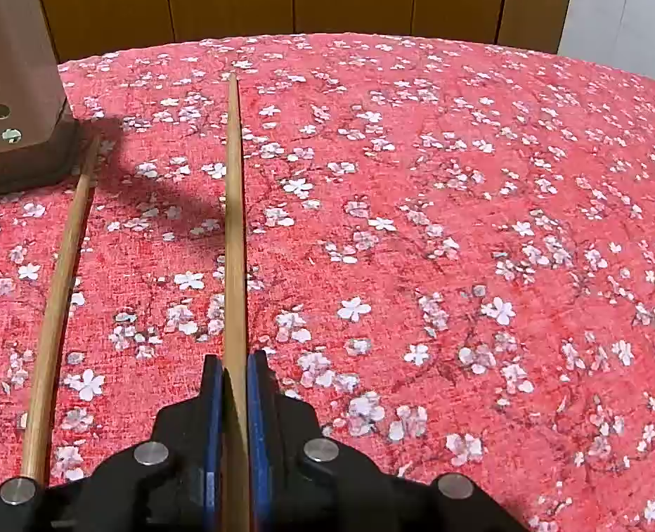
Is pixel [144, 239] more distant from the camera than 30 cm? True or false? False.
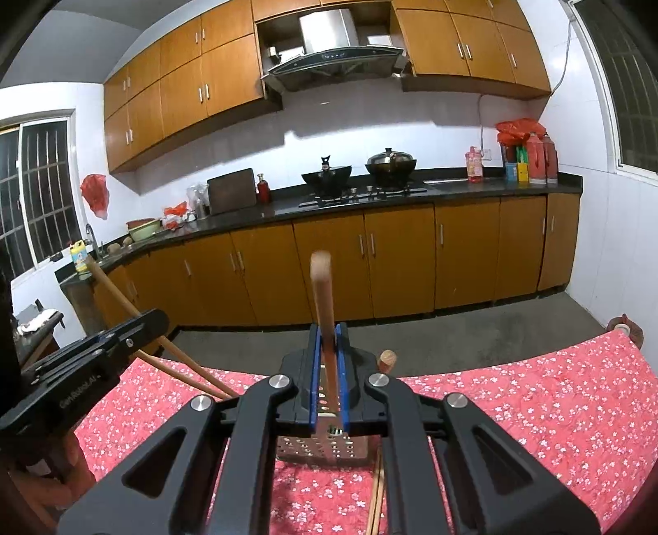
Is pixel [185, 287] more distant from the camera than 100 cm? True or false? True.
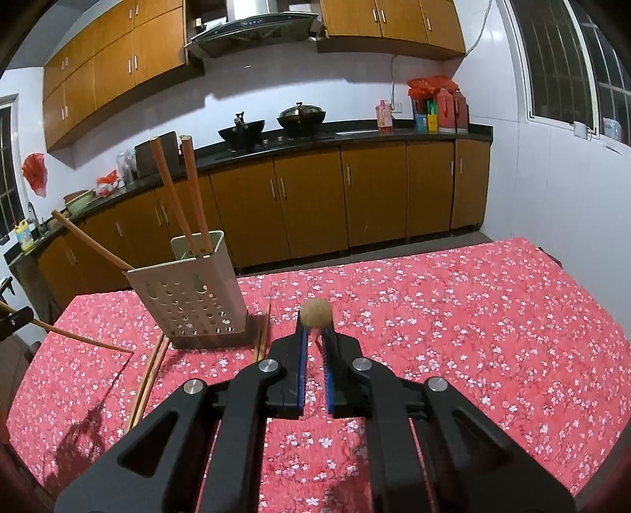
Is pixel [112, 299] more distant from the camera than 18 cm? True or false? True.
